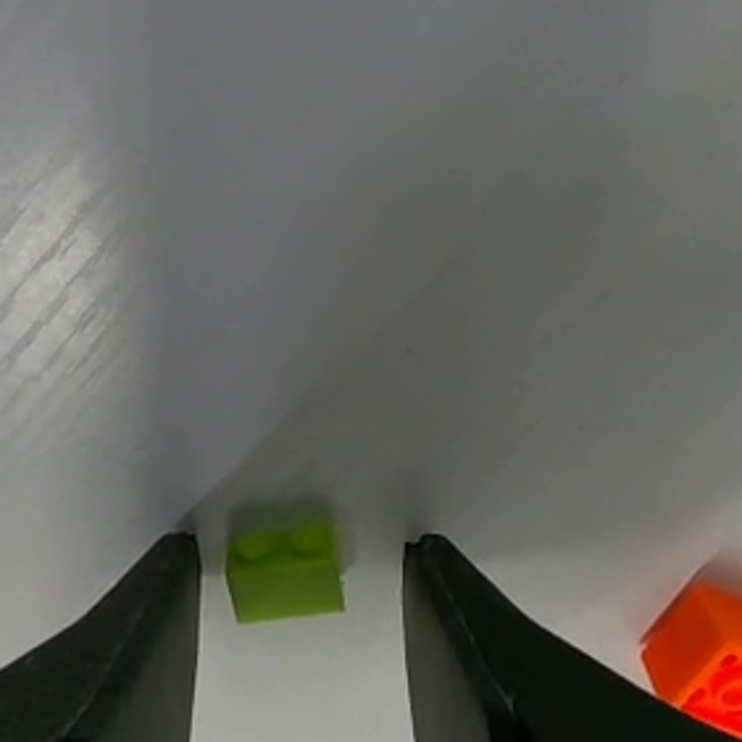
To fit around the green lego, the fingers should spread 16 millimeters.
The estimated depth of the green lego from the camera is 144 millimeters.
